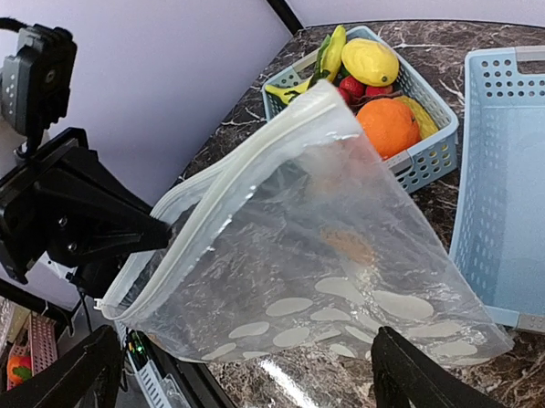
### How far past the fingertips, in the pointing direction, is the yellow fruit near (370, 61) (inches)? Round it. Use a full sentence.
In the pointing direction, the distance still to close between the jaws and the yellow fruit near (370, 61) is 12 inches.

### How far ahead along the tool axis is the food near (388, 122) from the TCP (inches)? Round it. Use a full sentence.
The forward offset of the food near (388, 122) from the gripper's fingertips along the approach axis is 9 inches.

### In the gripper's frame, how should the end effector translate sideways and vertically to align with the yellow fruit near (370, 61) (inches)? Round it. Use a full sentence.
Aligning the claw with the yellow fruit near (370, 61) in the gripper's own frame takes 6 inches right and 3 inches up.

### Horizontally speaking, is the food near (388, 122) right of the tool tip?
Yes

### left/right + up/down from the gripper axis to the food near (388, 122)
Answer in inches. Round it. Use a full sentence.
The in-plane displacement from the gripper axis to the food near (388, 122) amounts to 6 inches right and 1 inch up.

